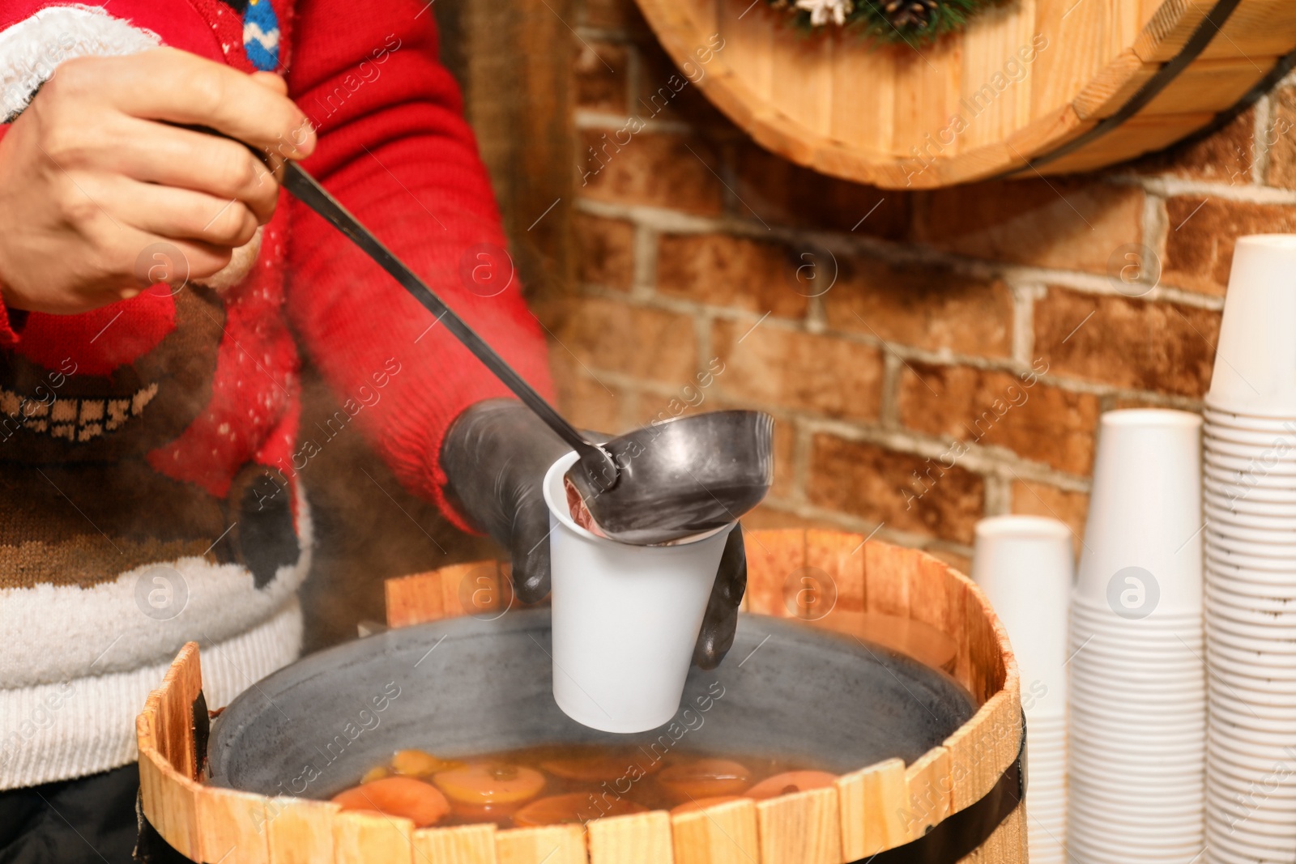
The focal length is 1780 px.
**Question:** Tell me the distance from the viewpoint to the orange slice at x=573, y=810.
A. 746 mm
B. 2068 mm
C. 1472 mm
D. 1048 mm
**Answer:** A

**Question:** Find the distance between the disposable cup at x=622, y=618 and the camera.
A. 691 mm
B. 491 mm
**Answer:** A

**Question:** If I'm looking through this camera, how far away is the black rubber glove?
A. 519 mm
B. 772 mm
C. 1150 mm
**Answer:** B

